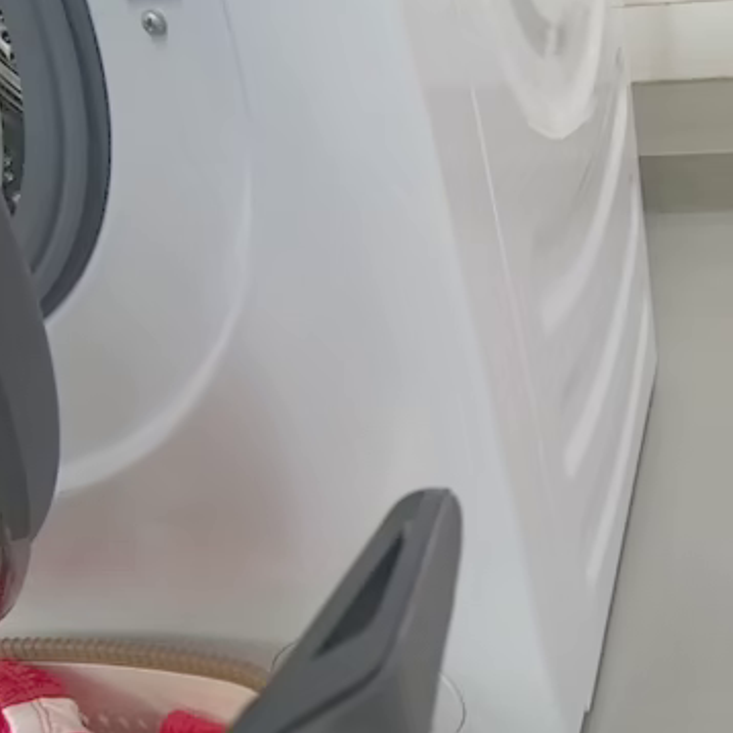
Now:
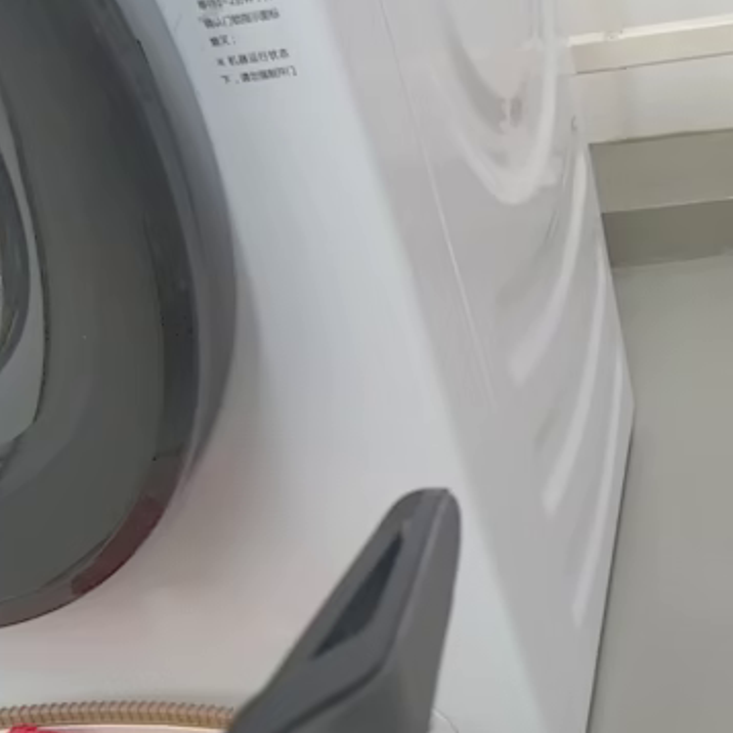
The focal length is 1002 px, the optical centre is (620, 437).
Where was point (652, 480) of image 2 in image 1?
[670, 439]
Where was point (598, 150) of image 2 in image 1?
[638, 89]
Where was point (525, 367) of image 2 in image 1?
[555, 316]
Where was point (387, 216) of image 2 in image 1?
[427, 140]
